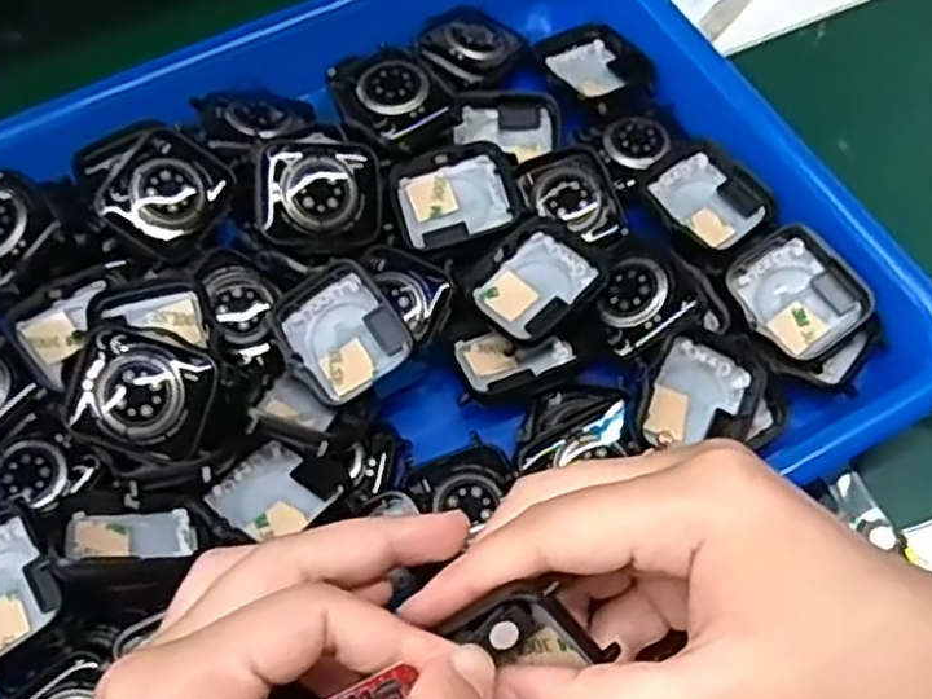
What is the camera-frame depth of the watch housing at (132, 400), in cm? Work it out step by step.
Opposite edges: (71, 371), (211, 411)
Physical size across the view ≈ 4.2 cm
Size in pixels = √((211 − 71)² + (411 − 371)²) = 146 px
Focal length ≈ 930 px
Depth = focal length × physical size ÷ size in pixels = 930 × 4.2 ÷ 146 = 26.8 cm
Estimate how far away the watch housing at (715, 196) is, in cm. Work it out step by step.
Opposite edges: (665, 156), (748, 238)
Physical size across the view ≈ 4.1 cm
Size in pixels = √((748 − 665)² + (238 − 156)²) = 117 px
Depth = focal length × physical size ÷ size in pixels = 930 × 4.1 ÷ 117 = 32.6 cm
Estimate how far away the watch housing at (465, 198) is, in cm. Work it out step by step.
Opposite edges: (397, 218), (515, 181)
Physical size across the view ≈ 4.3 cm
Size in pixels = √((515 − 397)² + (218 − 181)²) = 124 px
Depth = focal length × physical size ÷ size in pixels = 930 × 4.3 ÷ 124 = 32.2 cm
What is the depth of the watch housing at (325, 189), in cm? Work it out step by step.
Opposite edges: (254, 196), (382, 196)
Physical size across the view ≈ 4.2 cm
Size in pixels = 382 − 254 = 128 px
Depth = focal length × physical size ÷ size in pixels = 930 × 4.2 ÷ 128 = 30.5 cm
